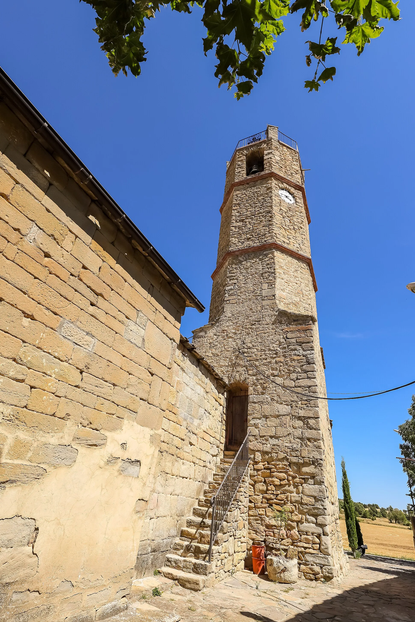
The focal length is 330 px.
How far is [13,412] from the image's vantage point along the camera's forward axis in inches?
97.6

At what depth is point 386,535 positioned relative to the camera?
26.2 meters

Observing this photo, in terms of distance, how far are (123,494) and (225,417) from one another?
591 centimetres

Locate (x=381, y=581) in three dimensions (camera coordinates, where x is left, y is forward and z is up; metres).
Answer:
(-4.13, 7.89, -6.43)

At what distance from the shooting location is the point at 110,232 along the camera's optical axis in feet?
11.8

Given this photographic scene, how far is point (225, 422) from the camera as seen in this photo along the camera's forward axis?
29.5 feet

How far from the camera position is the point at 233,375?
9289 millimetres

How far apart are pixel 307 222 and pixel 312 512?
10629 mm

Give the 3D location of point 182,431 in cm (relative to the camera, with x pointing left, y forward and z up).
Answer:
(50, 655, -241)

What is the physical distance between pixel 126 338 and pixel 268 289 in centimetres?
706

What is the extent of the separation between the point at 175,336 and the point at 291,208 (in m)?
9.59

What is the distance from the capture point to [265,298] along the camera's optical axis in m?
9.94

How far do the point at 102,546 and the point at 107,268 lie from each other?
2697 mm

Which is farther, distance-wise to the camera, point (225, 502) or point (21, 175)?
point (225, 502)

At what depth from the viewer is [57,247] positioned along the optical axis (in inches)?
117

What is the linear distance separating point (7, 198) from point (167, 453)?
4936 mm

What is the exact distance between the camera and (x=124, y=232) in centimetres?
376

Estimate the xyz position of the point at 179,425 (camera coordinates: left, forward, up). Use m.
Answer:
(0.55, 6.44, -2.25)

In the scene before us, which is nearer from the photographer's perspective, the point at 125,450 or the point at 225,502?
the point at 125,450

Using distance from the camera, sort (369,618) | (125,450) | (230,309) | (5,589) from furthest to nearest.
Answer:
(230,309) > (369,618) > (125,450) > (5,589)

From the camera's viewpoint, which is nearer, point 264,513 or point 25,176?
point 25,176

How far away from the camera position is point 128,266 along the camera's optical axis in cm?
382

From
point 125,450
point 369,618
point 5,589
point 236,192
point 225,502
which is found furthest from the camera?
point 236,192
